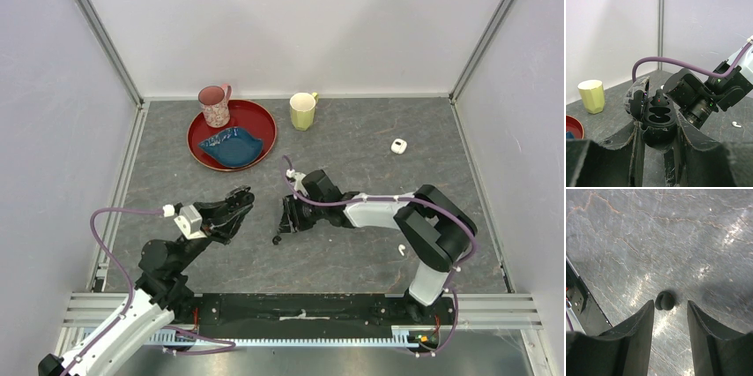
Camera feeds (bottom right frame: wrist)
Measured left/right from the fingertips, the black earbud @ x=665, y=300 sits 0.6 cm left.
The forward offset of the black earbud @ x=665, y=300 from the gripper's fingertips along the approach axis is 1.4 cm.
